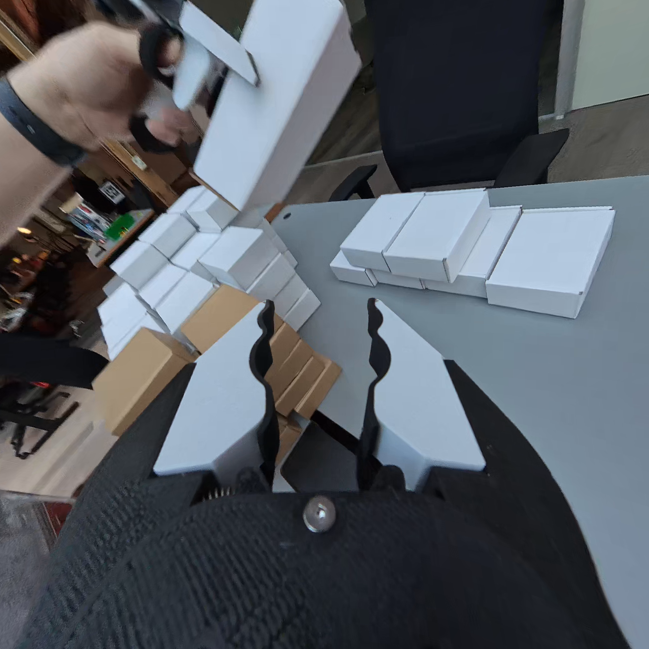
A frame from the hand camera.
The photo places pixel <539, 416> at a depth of 32.3 cm.
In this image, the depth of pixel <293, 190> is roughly 327.9 cm.
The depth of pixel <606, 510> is 25.7 cm.
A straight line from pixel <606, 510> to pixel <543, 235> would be 34.0 cm long.
